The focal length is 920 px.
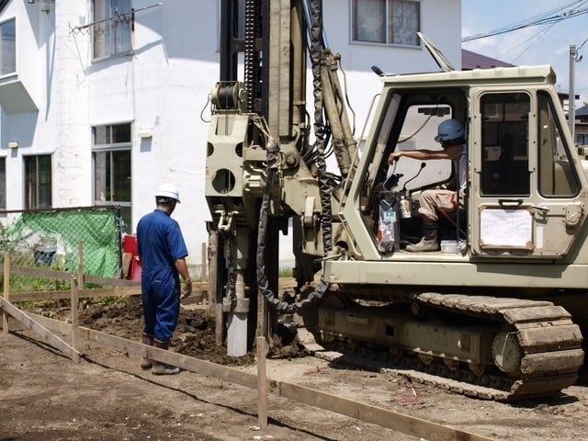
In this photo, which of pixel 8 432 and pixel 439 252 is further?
pixel 439 252

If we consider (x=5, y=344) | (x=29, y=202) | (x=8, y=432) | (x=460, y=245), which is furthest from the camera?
(x=29, y=202)

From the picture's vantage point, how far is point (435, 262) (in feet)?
27.3

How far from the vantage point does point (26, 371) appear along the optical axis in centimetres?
947

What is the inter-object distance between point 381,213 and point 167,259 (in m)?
2.20

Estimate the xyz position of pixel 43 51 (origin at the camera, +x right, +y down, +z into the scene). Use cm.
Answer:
(-561, -378, 2064)

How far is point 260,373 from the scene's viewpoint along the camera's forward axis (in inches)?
271

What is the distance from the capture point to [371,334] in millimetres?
9281

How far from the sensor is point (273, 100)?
31.1 ft

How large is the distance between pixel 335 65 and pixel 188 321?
3941mm

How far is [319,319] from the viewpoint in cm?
991

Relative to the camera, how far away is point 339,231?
30.2ft

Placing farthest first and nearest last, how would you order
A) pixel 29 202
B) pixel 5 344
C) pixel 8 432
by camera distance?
pixel 29 202 > pixel 5 344 > pixel 8 432

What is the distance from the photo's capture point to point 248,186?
361 inches

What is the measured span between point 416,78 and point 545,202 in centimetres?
161

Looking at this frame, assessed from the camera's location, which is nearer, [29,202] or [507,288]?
[507,288]

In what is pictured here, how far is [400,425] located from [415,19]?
50.9 feet

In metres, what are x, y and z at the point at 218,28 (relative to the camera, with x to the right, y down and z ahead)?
(-1.46, -3.72, 17.78)

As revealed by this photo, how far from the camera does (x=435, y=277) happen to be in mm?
8289

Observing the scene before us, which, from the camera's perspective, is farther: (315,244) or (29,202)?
(29,202)

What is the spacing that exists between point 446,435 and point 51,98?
53.9 feet

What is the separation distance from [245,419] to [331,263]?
2.00 m

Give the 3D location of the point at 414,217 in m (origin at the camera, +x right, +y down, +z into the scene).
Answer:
(1.15, -0.03, 8.74)
